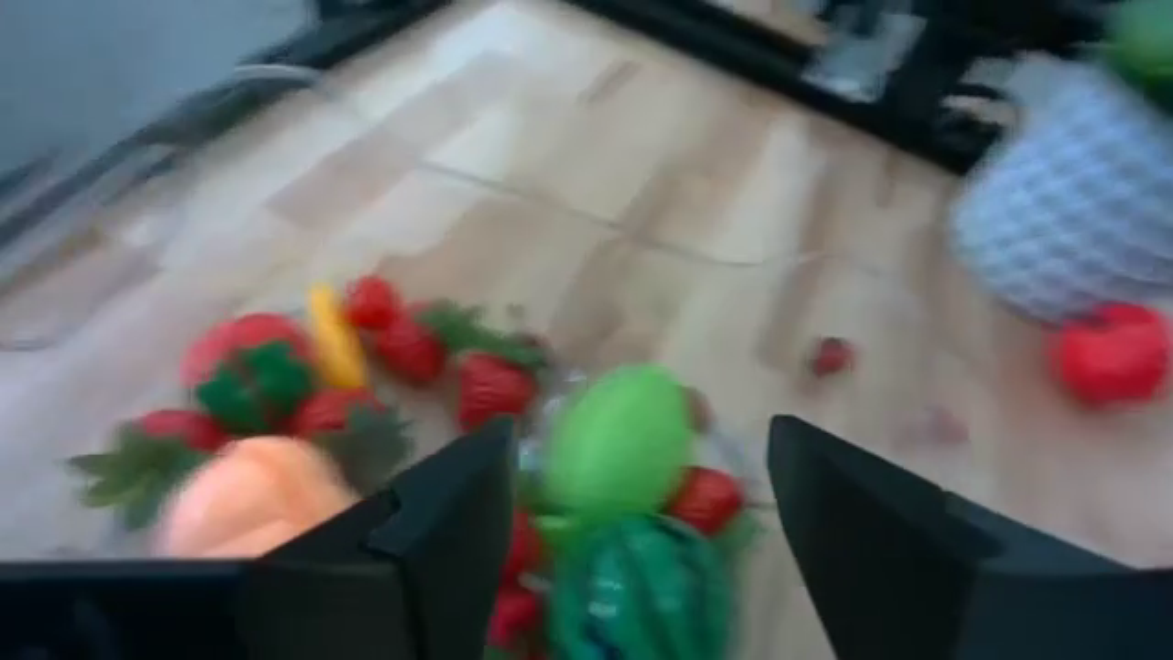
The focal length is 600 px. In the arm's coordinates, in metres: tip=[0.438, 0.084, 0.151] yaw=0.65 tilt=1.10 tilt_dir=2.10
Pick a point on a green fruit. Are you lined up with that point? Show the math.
Green fruit: pixel (620, 437)
Where the gripper would land, going straight down: (557, 604)
Offset right in the image ≈ 0.021 m
Offset up in the image ≈ 0.059 m
Image right, in the arm's axes = (cos(yaw), sin(yaw)) = (cos(0.65), sin(0.65)) = (0.796, 0.605)
Image up, in the arm's axes = (-sin(yaw), cos(yaw)) = (-0.605, 0.796)
Move = offset right × image right + offset up × image up = 0.021 × (0.796, 0.605) + 0.059 × (-0.605, 0.796) = (-0.019, 0.060) m
Goal = tip + move = (0.438, 0.084) + (-0.019, 0.060) = (0.419, 0.144) m
Length of the move = √((-0.019)² + 0.060²) = 0.063 m
Lined up (within 0.02 m)? 0.063 ≥ 0.02, so no
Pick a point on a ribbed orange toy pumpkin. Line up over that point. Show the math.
Ribbed orange toy pumpkin: pixel (266, 492)
Where the gripper would land, going straight down: (557, 604)
Offset right in the image ≈ -0.090 m
Offset up in the image ≈ 0.026 m
Image right, in the arm's axes = (cos(yaw), sin(yaw)) = (cos(0.65), sin(0.65)) = (0.796, 0.605)
Image up, in the arm's axes = (-sin(yaw), cos(yaw)) = (-0.605, 0.796)
Move = offset right × image right + offset up × image up = -0.090 × (0.796, 0.605) + 0.026 × (-0.605, 0.796) = (-0.087, -0.034) m
Goal = tip + move = (0.438, 0.084) + (-0.087, -0.034) = (0.351, 0.050) m
Length of the move = √((-0.087)² + (-0.034)²) = 0.093 m
Lined up before moving (within 0.02 m)? 0.093 ≥ 0.02, so no
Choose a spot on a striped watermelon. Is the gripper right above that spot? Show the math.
Striped watermelon: pixel (642, 598)
Where the gripper would land, going straight down: (557, 604)
Offset right in the image ≈ 0.022 m
Offset up in the image ≈ -0.002 m
Image right, in the arm's axes = (cos(yaw), sin(yaw)) = (cos(0.65), sin(0.65)) = (0.796, 0.605)
Image up, in the arm's axes = (-sin(yaw), cos(yaw)) = (-0.605, 0.796)
Move = offset right × image right + offset up × image up = 0.022 × (0.796, 0.605) + (-0.002) × (-0.605, 0.796) = (0.019, 0.012) m
Goal = tip + move = (0.438, 0.084) + (0.019, 0.012) = (0.457, 0.096) m
Length of the move = √(0.019² + 0.012²) = 0.022 m
Lined up (within 0.02 m)? 0.022 ≥ 0.02, so no
